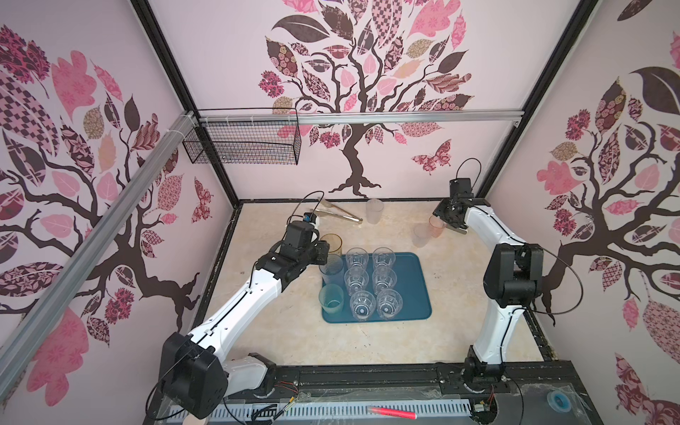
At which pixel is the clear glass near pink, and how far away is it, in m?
(357, 258), 1.008 m
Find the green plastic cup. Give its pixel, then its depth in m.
(331, 296), 0.868 m
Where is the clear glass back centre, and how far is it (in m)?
(389, 302), 0.898 m
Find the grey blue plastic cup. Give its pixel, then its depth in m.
(331, 273), 0.926 m
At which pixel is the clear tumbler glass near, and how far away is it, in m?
(382, 278), 0.942 m
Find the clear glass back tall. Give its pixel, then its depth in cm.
(374, 207), 112.3 cm
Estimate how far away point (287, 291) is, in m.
0.941
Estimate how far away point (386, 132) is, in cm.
102.1
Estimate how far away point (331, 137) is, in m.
1.034
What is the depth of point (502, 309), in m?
0.569
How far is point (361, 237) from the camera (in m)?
1.106
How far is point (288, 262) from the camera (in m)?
0.572
